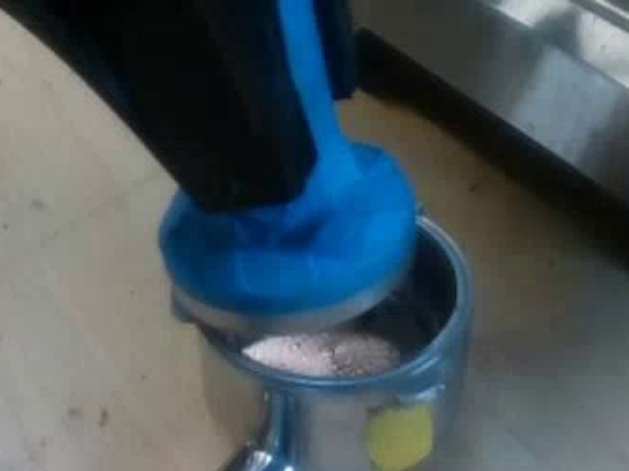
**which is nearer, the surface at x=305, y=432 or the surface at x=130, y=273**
the surface at x=305, y=432

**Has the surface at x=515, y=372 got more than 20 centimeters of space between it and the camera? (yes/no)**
yes

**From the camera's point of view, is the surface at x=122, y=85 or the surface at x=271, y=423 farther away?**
the surface at x=271, y=423

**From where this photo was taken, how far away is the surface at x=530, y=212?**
30 centimeters

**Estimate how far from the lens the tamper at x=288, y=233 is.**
20 centimeters

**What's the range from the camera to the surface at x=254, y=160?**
19 centimeters

